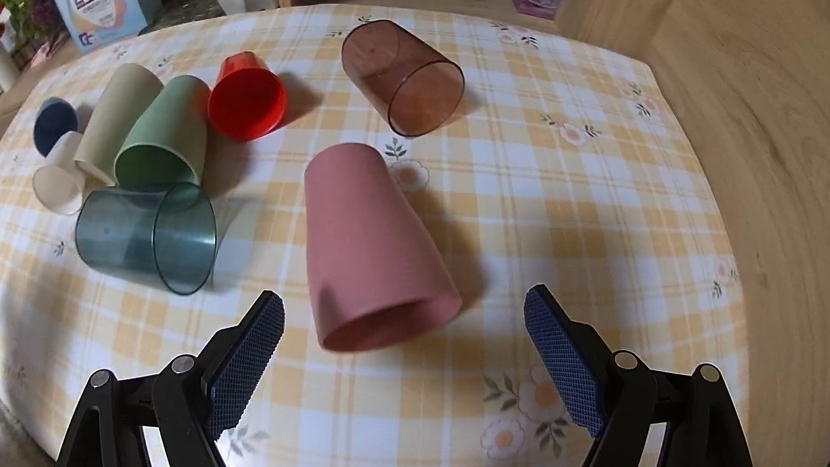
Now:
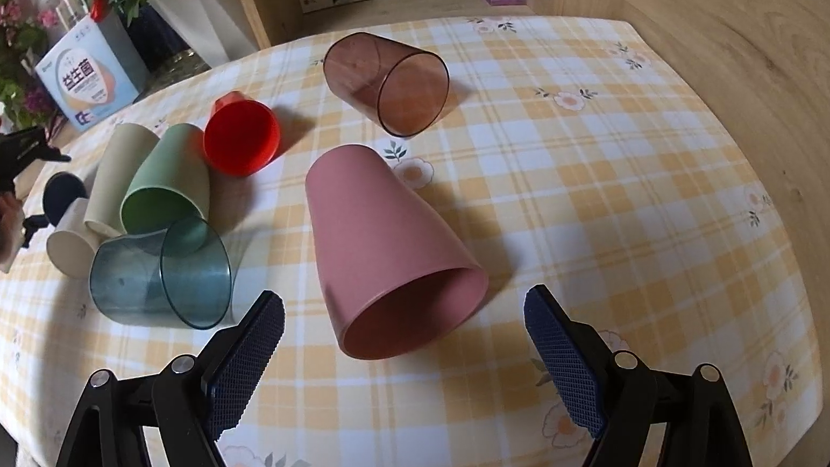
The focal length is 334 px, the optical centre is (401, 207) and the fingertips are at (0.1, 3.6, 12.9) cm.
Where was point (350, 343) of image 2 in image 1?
[328, 339]
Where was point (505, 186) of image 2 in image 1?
[493, 209]
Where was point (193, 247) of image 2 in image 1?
[182, 206]
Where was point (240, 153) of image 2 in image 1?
[242, 118]
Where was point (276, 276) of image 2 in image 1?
[261, 252]
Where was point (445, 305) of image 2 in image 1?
[419, 317]
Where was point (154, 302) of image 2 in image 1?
[140, 263]
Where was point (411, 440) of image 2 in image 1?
[365, 428]
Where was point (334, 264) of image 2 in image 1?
[324, 264]
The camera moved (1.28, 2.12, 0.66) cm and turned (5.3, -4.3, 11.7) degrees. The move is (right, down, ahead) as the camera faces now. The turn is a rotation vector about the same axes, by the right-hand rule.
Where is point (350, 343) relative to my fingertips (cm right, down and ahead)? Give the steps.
Match in image 1: (328, 339)
Lens distortion: too large to triangulate
Depth by eye ≈ 13.6 cm
Right of the camera ≈ -2.2 cm
Down from the camera ≈ 5.9 cm
Offset = (right, down, depth) - fingertips = (-2.2, 5.9, 13.6) - (0.1, 3.6, 12.9) = (-2.3, 2.3, 0.7) cm
Between the fingers? no
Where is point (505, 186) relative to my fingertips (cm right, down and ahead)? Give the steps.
Match in image 1: (493, 209)
Lens distortion: small
With the camera's turn undone = (493, 209) rotated by (-5.3, 4.3, -11.7) degrees = (522, 218)
Disparity in y = 218 - 186 = 32 px
Pixels from centre = 218 - 207 = 11 px
Depth = (focal length * move down - pixels from centre * move ahead) / disparity = (334 * 2.12 - 11 * 0.66) / 32 = (708.08 - 7.26) / 32 = 700.82 / 32 = 21.9 cm
Right of the camera ≈ 7.1 cm
Down from the camera ≈ -1.4 cm
Offset = (right, down, depth) - fingertips = (7.1, -1.4, 21.9) - (0.1, 3.6, 12.9) = (7.0, -5.0, 9.0) cm
Between the fingers? no
